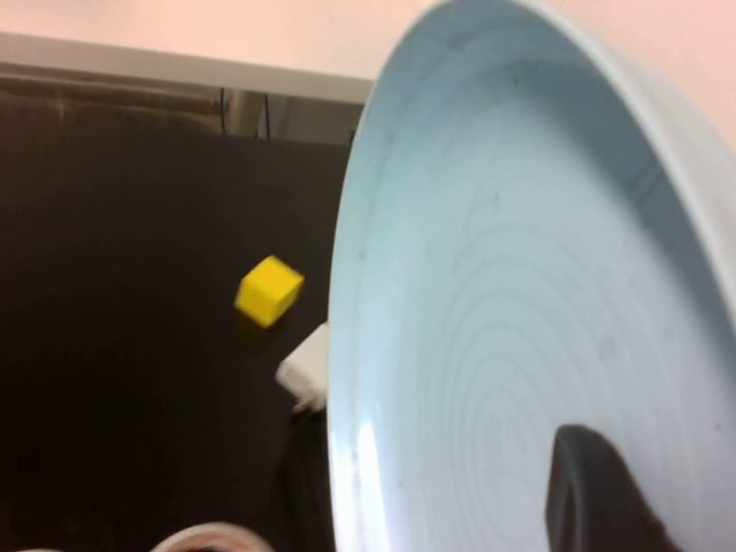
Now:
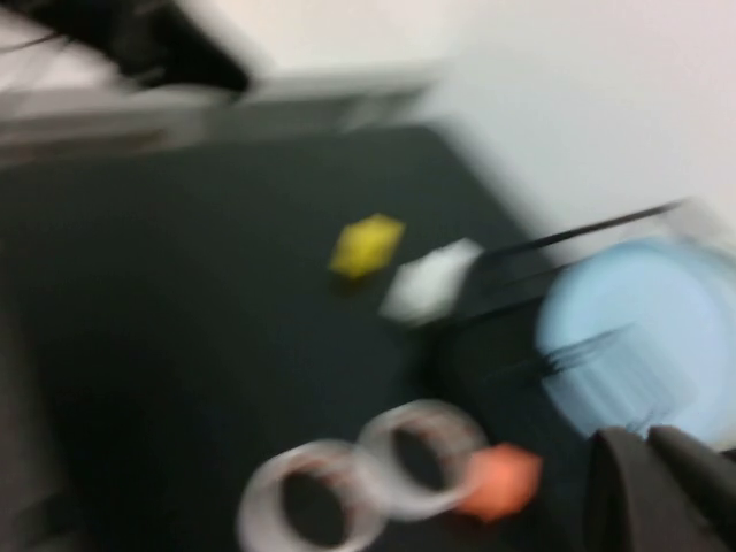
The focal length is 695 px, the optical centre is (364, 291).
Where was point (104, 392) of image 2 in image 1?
out of view
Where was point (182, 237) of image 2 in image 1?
[56, 232]
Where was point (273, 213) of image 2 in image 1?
[191, 226]
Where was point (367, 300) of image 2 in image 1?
[257, 363]
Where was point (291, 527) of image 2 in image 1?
out of view
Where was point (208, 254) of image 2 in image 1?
[77, 260]
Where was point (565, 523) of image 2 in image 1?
out of view
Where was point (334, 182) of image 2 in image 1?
[291, 204]
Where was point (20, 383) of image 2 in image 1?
out of view
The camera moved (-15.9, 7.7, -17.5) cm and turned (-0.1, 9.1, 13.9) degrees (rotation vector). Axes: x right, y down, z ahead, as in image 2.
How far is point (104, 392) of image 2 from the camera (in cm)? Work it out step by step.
Match in image 1: out of view, so can't triangulate
Estimated depth ≈ 55.3 cm
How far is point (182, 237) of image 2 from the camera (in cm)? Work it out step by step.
Match in image 1: (56, 232)
Lens distortion: small
Corrected for the turn = (56, 232) rotated by (0.1, -9.1, -13.9) degrees = (-92, 322)
Parallax in x = -92 - 182 = -274 px
Pixels from centre = -92 - 364 = -456 px
Depth = (focal length · move right - pixels from centre · move ahead) / parallax = (695 · (-15.9) - (-456) · (-17.5)) / (-274) = (-11050.5 - 7980) / (-274) = -19030.5 / (-274) = 69.5 cm
